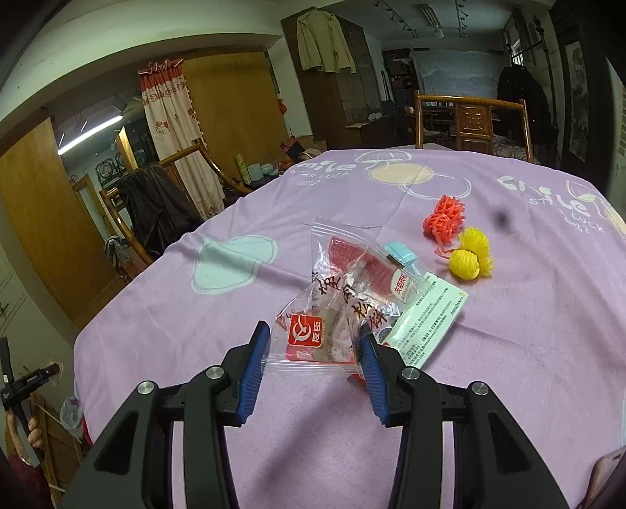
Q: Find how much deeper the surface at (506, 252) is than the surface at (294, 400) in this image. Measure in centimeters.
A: approx. 5.9 cm
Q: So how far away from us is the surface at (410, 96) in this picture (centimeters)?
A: approx. 360.7 cm
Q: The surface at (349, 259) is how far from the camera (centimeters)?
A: approx. 13.4 cm
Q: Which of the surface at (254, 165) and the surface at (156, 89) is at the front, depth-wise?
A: the surface at (156, 89)
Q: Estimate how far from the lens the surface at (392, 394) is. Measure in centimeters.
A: approx. 6.8 cm
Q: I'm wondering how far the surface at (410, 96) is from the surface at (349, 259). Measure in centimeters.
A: approx. 518.7 cm
